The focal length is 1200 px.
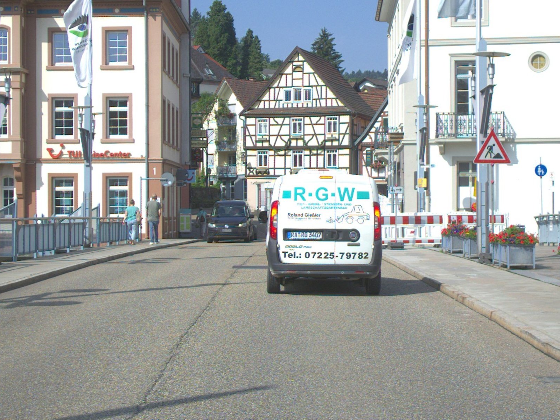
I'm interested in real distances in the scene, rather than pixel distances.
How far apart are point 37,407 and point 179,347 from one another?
3341mm

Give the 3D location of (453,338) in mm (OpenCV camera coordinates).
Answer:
(1853, 1370, 12846)

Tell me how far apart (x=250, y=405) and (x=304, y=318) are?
6075mm

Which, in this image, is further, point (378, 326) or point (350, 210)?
point (350, 210)

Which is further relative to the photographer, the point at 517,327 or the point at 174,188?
the point at 174,188

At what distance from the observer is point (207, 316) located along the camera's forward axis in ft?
49.4

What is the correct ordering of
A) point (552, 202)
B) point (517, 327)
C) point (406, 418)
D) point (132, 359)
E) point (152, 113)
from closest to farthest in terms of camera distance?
point (406, 418), point (132, 359), point (517, 327), point (552, 202), point (152, 113)

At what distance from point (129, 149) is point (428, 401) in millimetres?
45036

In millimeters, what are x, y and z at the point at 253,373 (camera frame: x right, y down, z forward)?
(-227, 1375, 10171)

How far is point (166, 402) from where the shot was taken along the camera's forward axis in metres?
8.74

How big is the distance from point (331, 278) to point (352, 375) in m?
8.71

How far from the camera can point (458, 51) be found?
42.8 meters

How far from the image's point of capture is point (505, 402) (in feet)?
28.9

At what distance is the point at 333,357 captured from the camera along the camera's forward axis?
11249 mm

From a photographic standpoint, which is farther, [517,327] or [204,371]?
[517,327]

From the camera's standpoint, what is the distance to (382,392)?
9208 millimetres

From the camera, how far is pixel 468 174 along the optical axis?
42.8 m

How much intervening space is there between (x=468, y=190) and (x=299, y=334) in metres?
30.5

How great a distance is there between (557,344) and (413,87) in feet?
112

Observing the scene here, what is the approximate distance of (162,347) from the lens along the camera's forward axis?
39.1ft

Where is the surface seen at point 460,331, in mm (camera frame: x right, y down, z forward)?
(2036, 1362, 13562)

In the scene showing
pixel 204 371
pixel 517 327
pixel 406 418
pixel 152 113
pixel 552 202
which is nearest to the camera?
pixel 406 418

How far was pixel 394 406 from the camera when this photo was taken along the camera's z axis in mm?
8607
